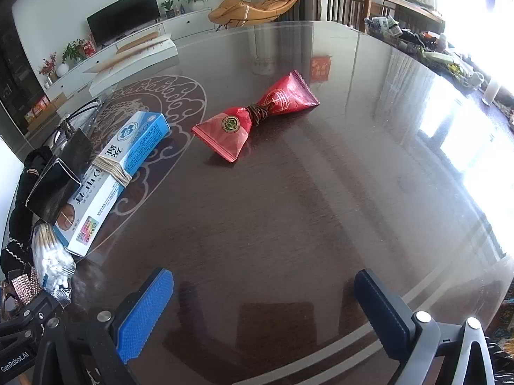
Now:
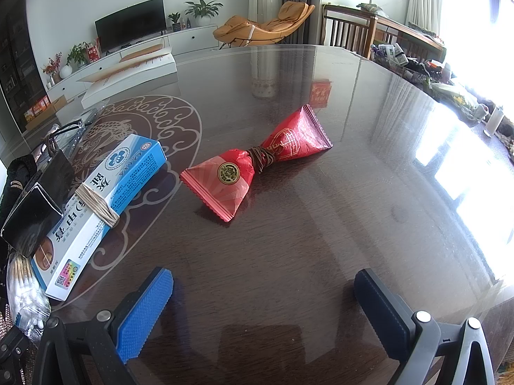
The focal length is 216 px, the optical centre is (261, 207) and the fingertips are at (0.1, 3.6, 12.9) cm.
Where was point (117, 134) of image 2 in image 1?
[130, 111]
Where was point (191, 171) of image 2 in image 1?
[200, 126]
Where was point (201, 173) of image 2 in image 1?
[208, 126]
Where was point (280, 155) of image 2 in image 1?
[272, 110]
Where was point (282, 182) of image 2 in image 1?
[278, 133]
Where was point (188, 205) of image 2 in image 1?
[198, 155]
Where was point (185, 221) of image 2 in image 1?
[197, 167]
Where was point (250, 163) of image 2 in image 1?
[248, 116]
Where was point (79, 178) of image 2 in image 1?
[97, 151]
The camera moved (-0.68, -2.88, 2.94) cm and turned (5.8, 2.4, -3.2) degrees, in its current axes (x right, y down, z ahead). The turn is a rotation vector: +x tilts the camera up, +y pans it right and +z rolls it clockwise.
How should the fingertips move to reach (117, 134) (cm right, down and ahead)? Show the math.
In image 1: (130, 111)
Lens distortion: too large to triangulate
Depth by eye ≈ 21.1 cm
Right of the camera ≈ -17.9 cm
Down from the camera ≈ -9.1 cm
Offset = (right, down, depth) - fingertips = (-17.9, -9.1, 21.1) - (0.1, 3.6, 12.9) = (-18.0, -12.7, 8.2) cm
Between the fingers? no
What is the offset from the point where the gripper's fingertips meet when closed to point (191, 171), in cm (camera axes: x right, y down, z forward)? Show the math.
In image 1: (200, 126)
Lens distortion: too large to triangulate
Depth by eye ≈ 13.7 cm
Right of the camera ≈ -4.7 cm
Down from the camera ≈ -2.4 cm
Offset = (right, down, depth) - fingertips = (-4.7, -2.4, 13.7) - (0.1, 3.6, 12.9) = (-4.8, -6.0, 0.8) cm
Between the fingers? no
